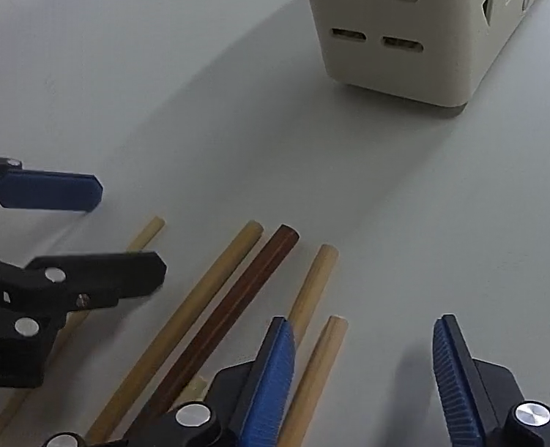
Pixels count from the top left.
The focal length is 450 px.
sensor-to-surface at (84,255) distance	15 centimeters
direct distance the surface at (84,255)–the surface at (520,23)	25 centimeters
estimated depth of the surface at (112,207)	21 centimeters
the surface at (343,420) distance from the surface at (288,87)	17 centimeters
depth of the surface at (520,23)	21 centimeters
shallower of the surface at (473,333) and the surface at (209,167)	The surface at (473,333)
